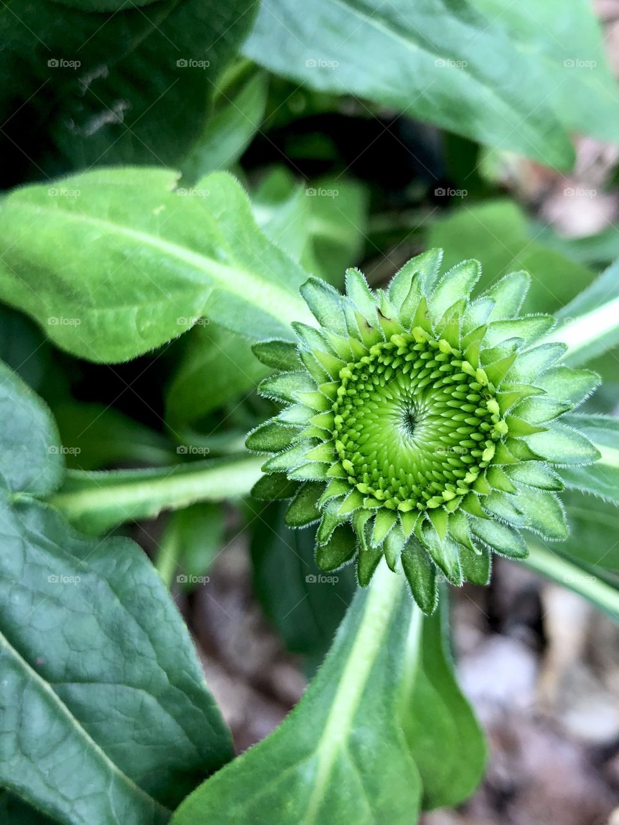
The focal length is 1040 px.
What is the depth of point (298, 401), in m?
0.126
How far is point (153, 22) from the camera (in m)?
0.149
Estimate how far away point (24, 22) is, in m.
0.148
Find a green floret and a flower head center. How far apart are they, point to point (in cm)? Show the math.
Green floret: pixel (420, 423), depth ≈ 12.5 cm
Flower head center: pixel (413, 423), depth ≈ 12.6 cm
Difference in the image plane ≈ 0.1 cm
Depth difference = 12.6 − 12.5 = 0.1 cm
Distance = √(difference in the image plane² + depth difference²) = √(0.1² + 0.1²) = 0.1 cm
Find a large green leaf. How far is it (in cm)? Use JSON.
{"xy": [440, 717], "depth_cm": 15.6}
